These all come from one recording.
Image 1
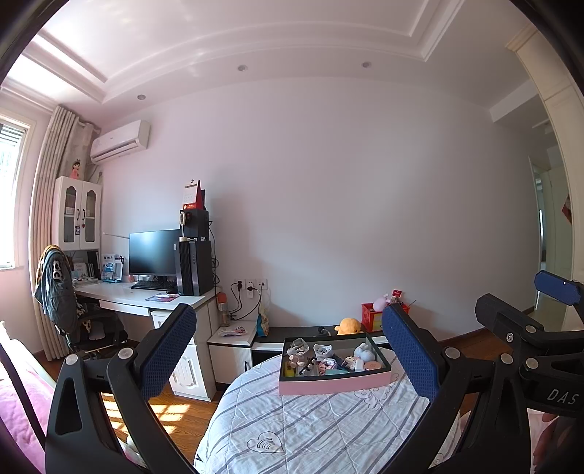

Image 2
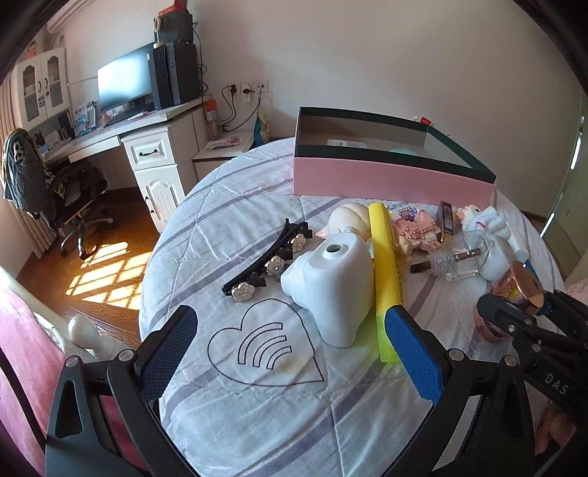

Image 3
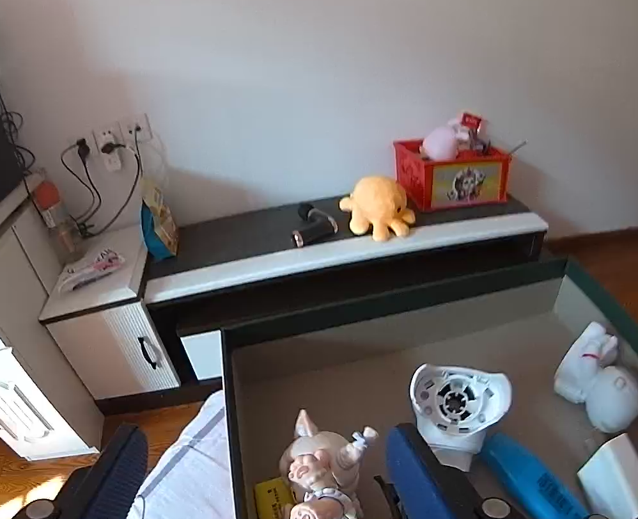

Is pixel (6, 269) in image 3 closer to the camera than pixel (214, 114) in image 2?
yes
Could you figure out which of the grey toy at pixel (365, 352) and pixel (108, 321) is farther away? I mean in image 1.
pixel (108, 321)
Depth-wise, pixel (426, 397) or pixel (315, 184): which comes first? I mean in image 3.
pixel (426, 397)
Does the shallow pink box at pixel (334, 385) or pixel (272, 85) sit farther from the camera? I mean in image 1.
pixel (272, 85)
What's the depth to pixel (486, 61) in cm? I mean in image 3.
115 cm
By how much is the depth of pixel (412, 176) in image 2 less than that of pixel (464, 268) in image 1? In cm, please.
136 cm
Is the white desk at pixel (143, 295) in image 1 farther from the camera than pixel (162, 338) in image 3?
yes
